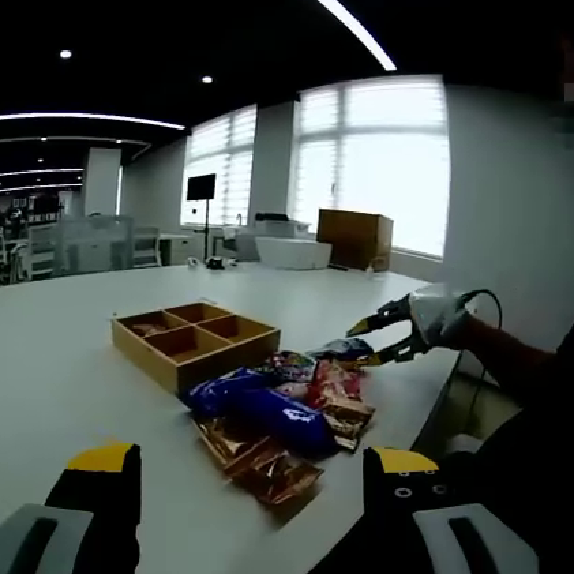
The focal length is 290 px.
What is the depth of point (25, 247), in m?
2.236
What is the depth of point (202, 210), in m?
4.042
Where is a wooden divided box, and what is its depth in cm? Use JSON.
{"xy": [197, 342], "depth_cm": 45.4}
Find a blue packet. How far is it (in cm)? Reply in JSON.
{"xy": [288, 420], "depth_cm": 25.9}
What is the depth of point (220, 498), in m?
0.201
